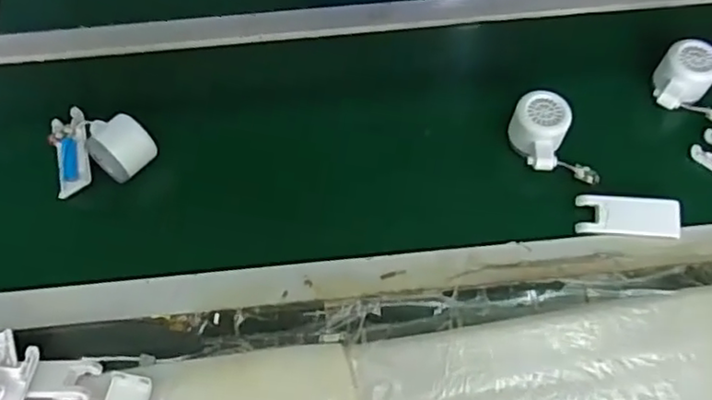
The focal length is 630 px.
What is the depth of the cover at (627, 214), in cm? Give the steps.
Edge pixels: (575, 204), (680, 210)
Actual size ≈ 11.0 cm
Size in pixels = √((680 − 575)² + (210 − 204)²) = 105 px
Depth = focal length × actual size / size in pixels = 630 × 11.0 / 105 = 66.0 cm
